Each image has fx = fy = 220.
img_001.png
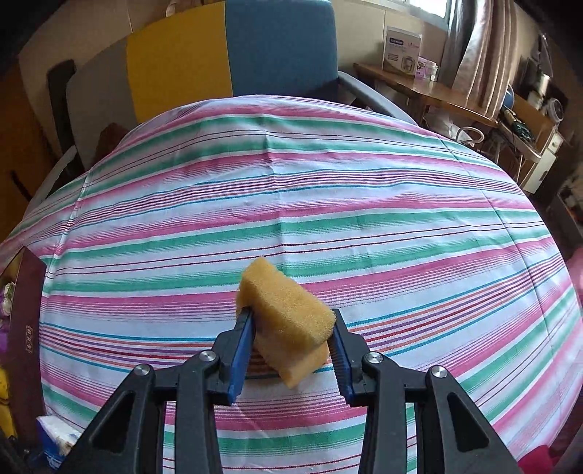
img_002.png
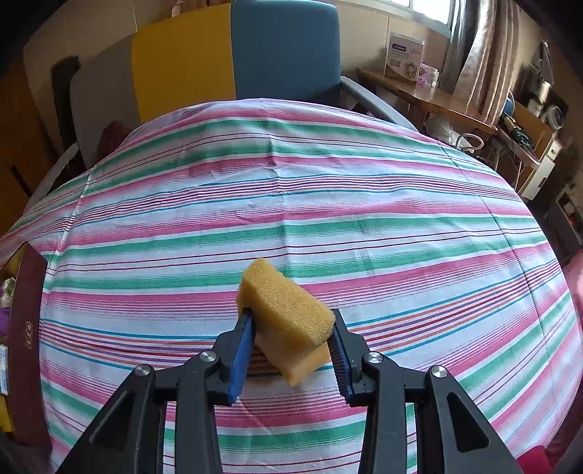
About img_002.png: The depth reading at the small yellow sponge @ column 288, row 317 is 10.3 centimeters.
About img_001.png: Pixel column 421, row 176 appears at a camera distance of 25.5 centimeters.
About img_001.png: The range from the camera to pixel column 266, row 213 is 21.9 centimeters.
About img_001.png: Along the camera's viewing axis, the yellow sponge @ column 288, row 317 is 10.3 centimeters out.
